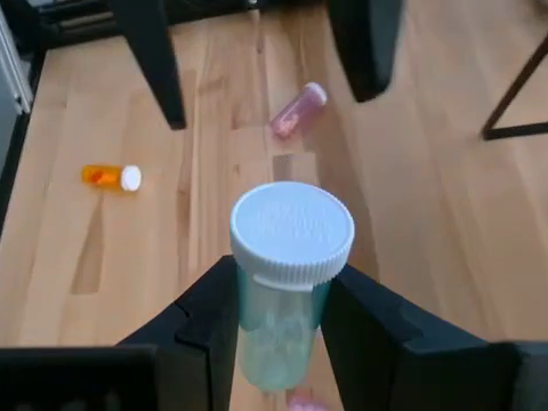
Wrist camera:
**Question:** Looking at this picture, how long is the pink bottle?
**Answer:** I'd guess 66 millimetres.

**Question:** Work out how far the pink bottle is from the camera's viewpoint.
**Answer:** Depth: 396 millimetres.

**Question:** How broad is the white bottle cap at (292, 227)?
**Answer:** roughly 27 millimetres

